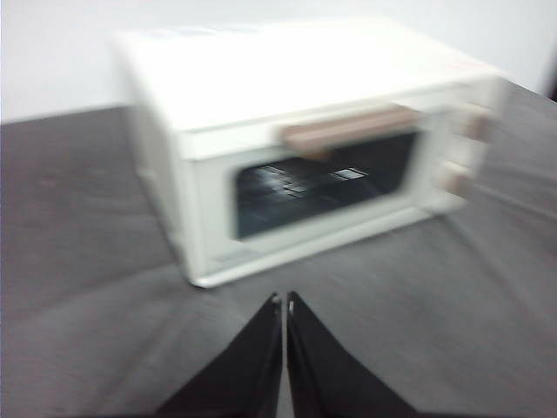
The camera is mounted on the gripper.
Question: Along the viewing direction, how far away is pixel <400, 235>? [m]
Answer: 0.515 m

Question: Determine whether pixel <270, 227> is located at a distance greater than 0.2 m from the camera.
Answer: Yes

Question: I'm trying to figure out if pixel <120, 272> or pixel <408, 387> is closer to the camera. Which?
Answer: Pixel <408, 387>

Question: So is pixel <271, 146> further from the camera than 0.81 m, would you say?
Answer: No

